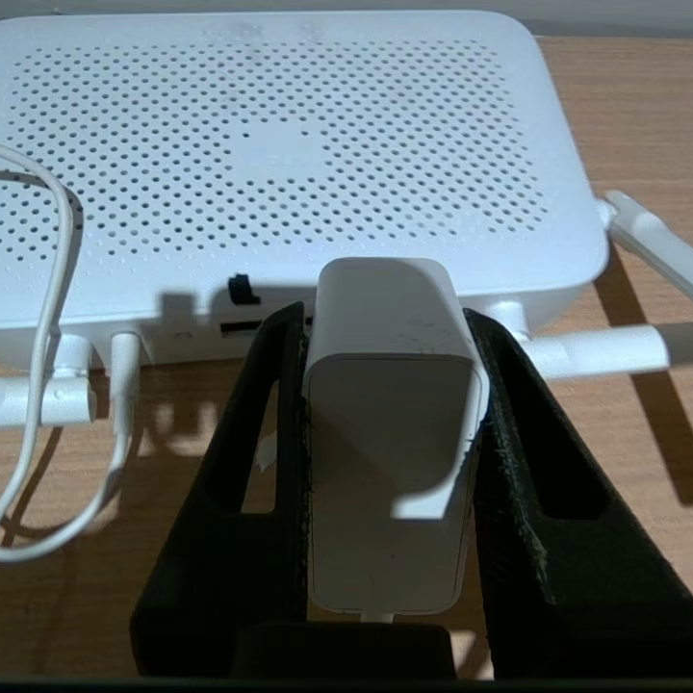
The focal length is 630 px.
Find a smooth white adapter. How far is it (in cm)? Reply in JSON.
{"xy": [394, 381], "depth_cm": 8.8}
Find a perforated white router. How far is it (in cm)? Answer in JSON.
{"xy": [270, 142], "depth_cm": 17.9}
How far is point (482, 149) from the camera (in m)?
0.185
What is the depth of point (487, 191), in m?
0.178
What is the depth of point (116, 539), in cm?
17.1
